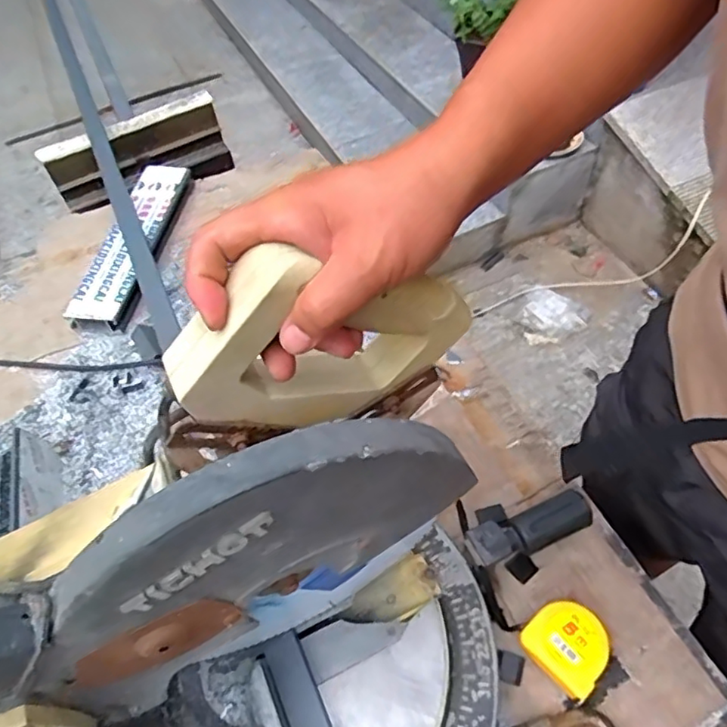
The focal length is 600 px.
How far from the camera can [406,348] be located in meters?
0.413

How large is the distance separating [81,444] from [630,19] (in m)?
0.684

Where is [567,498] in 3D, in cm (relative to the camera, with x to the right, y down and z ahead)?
(19.7, 13.1, 58.3)

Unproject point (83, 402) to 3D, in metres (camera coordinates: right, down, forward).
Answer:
(-0.353, 0.049, 0.758)

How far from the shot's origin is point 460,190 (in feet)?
1.043

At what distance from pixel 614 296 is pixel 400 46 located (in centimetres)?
128.6

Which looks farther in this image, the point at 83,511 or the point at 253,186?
the point at 253,186

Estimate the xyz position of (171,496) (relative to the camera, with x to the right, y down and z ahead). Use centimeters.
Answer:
(-8.8, 6.2, 27.8)

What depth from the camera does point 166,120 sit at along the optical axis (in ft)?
3.441

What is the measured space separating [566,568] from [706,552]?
0.457 feet

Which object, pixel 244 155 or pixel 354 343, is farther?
pixel 244 155

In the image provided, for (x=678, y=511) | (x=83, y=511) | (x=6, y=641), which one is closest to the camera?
(x=6, y=641)

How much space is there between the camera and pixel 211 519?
0.276m

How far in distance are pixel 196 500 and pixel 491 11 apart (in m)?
1.620

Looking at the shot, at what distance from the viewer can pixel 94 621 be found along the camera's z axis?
11.63 inches

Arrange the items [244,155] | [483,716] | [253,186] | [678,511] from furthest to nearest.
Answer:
[244,155]
[253,186]
[678,511]
[483,716]

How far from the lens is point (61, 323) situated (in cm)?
84.7

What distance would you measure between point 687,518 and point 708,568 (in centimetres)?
7.2

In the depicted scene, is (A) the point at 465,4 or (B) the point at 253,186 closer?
(B) the point at 253,186

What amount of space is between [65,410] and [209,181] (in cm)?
48.2

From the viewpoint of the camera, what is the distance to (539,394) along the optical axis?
1.531 meters

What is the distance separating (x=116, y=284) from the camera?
84.8 centimetres

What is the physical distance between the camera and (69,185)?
3.377 feet
